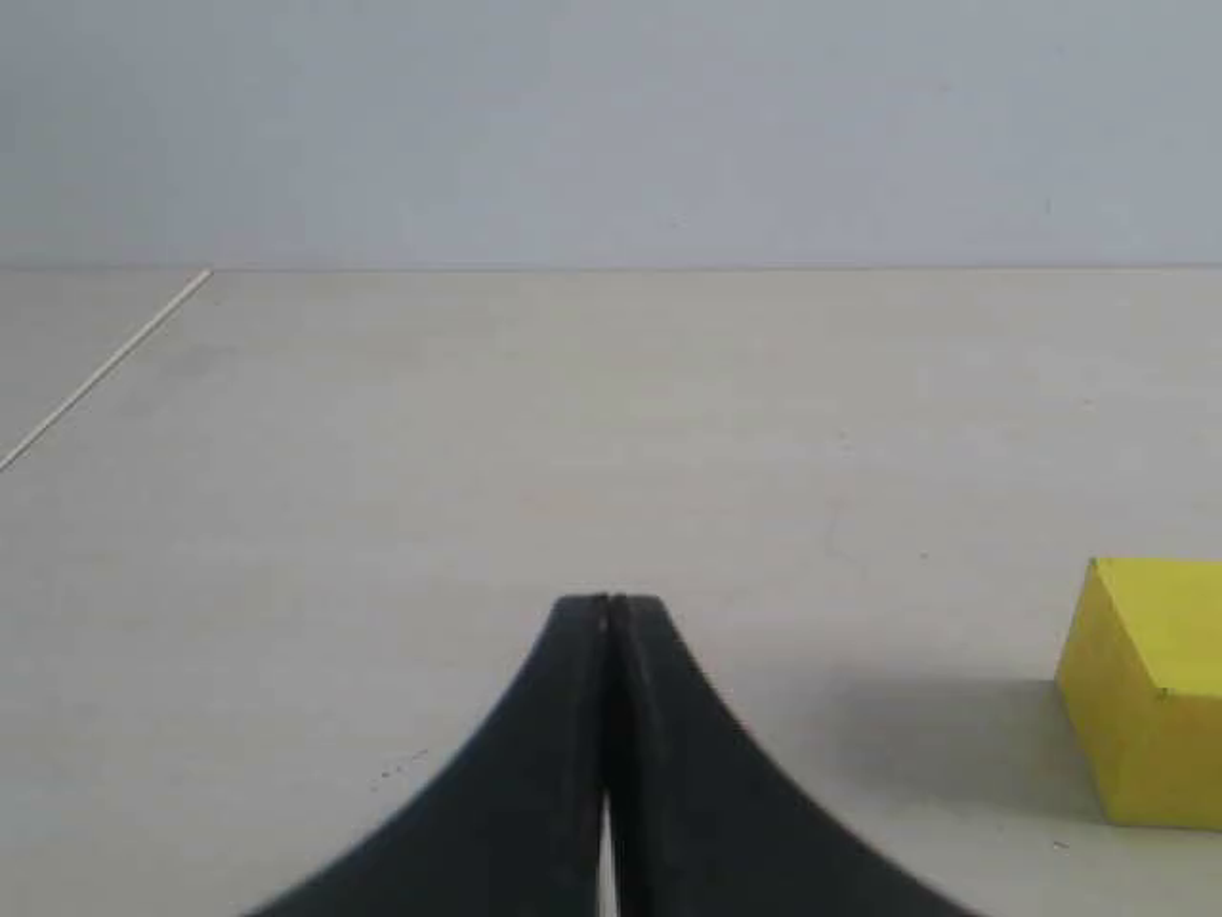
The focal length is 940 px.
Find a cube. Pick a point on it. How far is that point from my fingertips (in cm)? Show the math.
Where the fingertips would meet: pixel (620, 666), depth ≈ 12.0 cm
Cube: pixel (1152, 692), depth ≈ 27.1 cm
Ahead = object depth - fingertip depth = 27.1 - 12.0 = 15.1 cm
Right of the fingertips ≈ 15.4 cm
Down from the fingertips ≈ 4.7 cm
Distance = √(ahead² + right² + down²) = √(15.1² + 15.4² + 4.7²) = 22.1 cm
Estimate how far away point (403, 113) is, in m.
0.63
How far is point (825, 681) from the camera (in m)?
0.35
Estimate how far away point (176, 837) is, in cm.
30.9
